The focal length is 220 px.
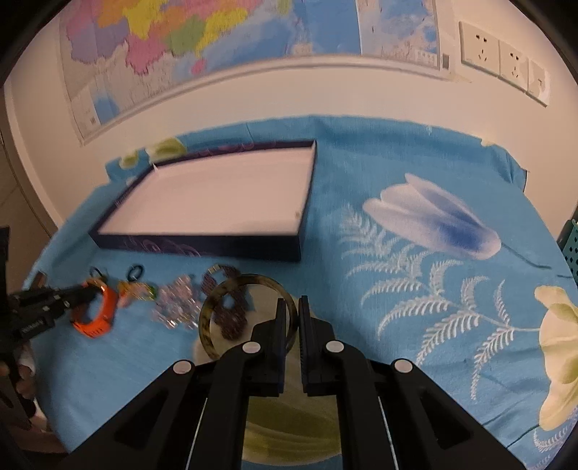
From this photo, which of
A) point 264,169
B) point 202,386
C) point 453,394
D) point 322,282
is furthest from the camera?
point 264,169

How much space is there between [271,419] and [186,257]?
0.162 m

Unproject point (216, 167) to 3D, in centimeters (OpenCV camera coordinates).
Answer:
(-11.7, -12.9, 31.9)

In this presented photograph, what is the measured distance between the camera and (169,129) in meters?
0.375

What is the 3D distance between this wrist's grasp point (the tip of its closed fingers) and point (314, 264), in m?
0.057

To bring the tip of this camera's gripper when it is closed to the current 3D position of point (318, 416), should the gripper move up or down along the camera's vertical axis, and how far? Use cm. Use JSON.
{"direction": "down", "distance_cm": 5.9}

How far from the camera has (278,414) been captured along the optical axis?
10.4 cm

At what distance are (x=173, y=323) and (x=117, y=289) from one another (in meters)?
0.101

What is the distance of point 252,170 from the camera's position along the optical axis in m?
0.295

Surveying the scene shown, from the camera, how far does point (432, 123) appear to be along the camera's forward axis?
280 mm

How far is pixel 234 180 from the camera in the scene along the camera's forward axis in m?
0.283

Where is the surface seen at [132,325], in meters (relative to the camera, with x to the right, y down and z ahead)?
(-0.143, 0.068, 0.154)

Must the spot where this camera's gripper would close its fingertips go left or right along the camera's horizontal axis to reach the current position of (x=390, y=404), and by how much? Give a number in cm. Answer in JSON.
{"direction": "right", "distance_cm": 3.2}

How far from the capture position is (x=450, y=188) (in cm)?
22.3

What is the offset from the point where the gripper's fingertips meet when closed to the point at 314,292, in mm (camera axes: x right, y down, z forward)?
(17, -6, 31)

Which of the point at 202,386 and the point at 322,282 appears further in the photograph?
the point at 322,282

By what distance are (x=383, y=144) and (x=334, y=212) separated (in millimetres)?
197

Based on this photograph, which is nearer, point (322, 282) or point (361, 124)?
point (322, 282)

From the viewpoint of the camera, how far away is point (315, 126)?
323 mm

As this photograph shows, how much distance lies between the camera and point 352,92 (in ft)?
0.931

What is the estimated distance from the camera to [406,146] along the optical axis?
0.300 m

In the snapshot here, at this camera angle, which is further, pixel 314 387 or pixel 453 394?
pixel 453 394

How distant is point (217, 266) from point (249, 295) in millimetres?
44

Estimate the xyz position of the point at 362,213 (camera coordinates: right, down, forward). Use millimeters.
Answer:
(71, -36, 209)

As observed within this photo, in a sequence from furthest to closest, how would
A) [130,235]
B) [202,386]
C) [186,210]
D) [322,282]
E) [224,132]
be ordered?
[224,132], [186,210], [130,235], [322,282], [202,386]

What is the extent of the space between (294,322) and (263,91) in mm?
366

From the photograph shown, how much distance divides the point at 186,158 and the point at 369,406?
39.0 centimetres
